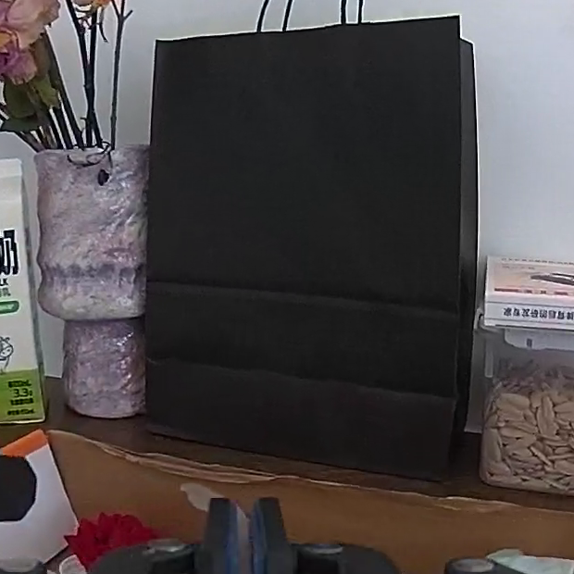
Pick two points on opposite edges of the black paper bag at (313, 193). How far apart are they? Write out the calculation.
Actual size ~ 32.6 cm
Opposite edges: (307, 459), (317, 29)
Size in the image = sqrt((317 - 307)**2 + (459 - 29)**2) = 430 px
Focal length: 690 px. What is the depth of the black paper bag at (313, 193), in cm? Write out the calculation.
Depth = focal length * actual size / size in the image = 690 * 32.6 / 430 = 52.3 cm
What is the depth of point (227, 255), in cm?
52.8
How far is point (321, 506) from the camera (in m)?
0.332
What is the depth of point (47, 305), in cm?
59.1
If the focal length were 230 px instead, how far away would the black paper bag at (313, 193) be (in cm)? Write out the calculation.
Depth = focal length * actual size / size in the image = 230 * 32.6 / 430 = 17.4 cm
